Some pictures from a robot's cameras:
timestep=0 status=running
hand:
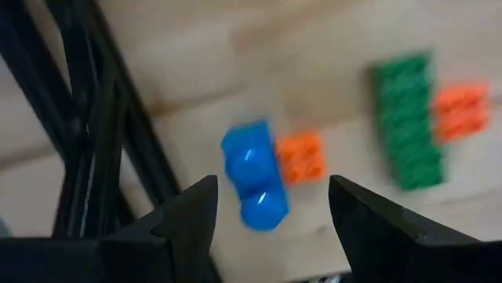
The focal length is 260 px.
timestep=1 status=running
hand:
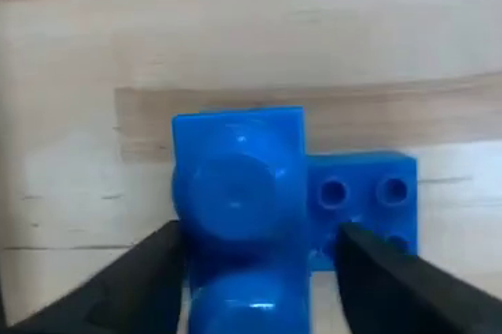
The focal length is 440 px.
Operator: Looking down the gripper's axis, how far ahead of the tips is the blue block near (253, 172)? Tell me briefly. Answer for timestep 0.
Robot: Roughly 42 mm.
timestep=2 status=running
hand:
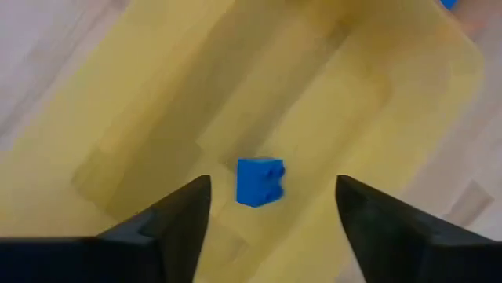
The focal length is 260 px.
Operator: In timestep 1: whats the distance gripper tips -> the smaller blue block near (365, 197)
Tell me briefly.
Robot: Looks like 34 mm.
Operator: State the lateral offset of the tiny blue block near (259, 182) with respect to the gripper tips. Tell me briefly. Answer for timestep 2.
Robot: Should be 6 mm to the left.
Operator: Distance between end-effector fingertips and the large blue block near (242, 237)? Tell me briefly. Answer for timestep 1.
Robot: I estimate 19 mm.
